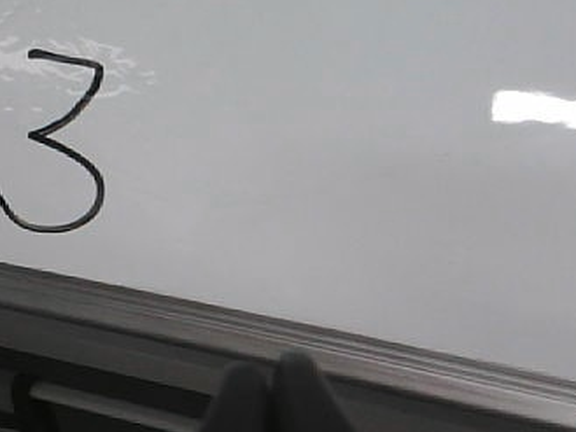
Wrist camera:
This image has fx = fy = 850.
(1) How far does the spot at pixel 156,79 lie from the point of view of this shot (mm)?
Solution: 361 mm
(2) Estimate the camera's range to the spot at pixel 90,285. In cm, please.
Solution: 37.9 cm
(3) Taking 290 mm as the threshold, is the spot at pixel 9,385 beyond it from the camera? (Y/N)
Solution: Y
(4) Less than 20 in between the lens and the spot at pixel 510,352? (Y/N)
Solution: Y
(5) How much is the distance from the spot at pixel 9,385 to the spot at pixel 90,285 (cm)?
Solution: 15.1 cm
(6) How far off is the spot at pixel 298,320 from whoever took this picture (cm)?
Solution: 35.1 cm
